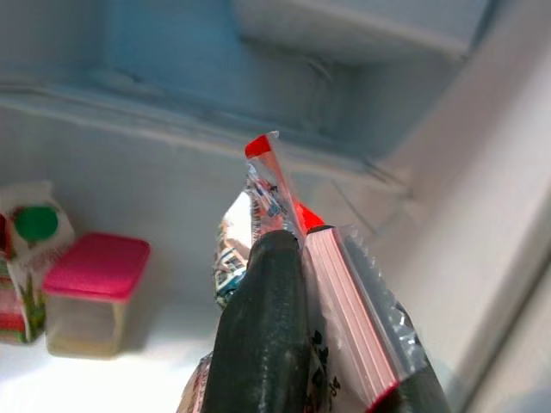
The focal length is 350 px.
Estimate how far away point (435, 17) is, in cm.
23.1
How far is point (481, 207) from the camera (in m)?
0.21
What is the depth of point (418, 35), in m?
0.23
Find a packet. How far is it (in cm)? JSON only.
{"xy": [37, 234], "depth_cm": 27.1}
